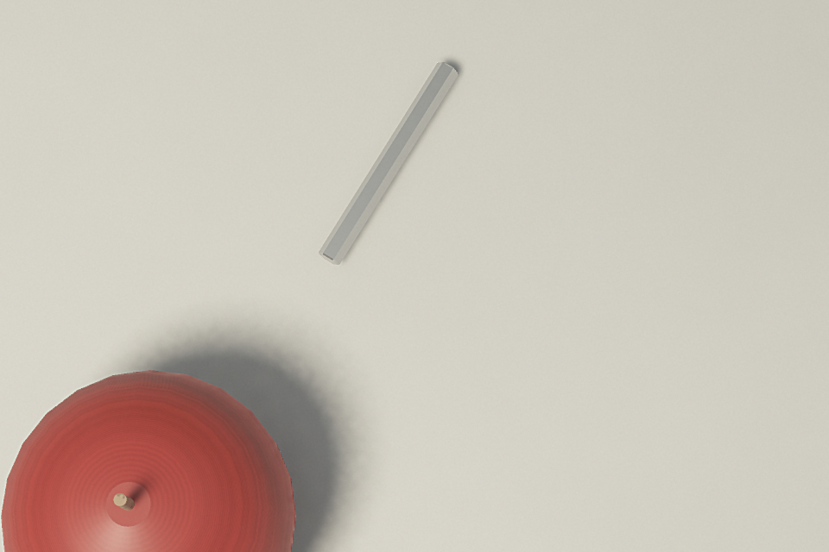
Compared with the point at (50, 459), the point at (138, 173) is farther from the lens by 66mm.
From the viewpoint of this photo, the point at (616, 85) is 466mm away.
The point at (188, 58) is at a depth of 470mm.
The range from the camera to the point at (548, 114) is 465mm.
Relative to the camera, the point at (116, 231) sits at a depth of 461mm.
By my estimate, the point at (85, 551) is 391mm from the camera.
